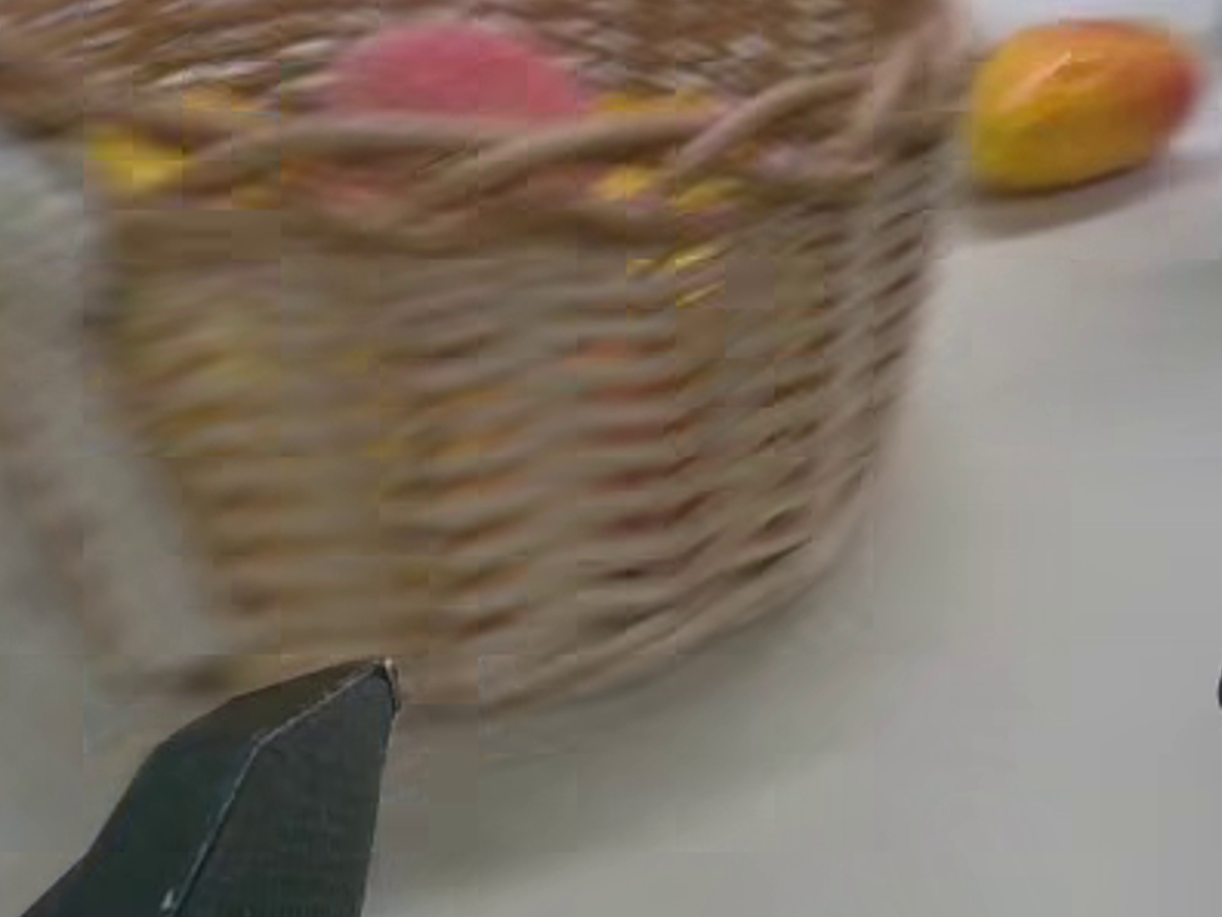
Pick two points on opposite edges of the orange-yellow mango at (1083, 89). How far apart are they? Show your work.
True span ~ 5.4 cm
Endpoints: (1078, 20), (1091, 183)
Apparent span = sqrt((1091 - 1078)**2 + (183 - 20)**2) = 164 px
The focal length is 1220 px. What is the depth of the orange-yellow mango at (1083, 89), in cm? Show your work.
Distance from the camera = focal length * true span / apparent span = 1220 * 5.4 / 164 = 40.2 cm
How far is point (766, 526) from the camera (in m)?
0.209
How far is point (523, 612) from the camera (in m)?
0.191
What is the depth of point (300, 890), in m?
0.076
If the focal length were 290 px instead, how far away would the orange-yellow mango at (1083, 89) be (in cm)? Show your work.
Distance from the camera = focal length * true span / apparent span = 290 * 5.4 / 164 = 9.5 cm
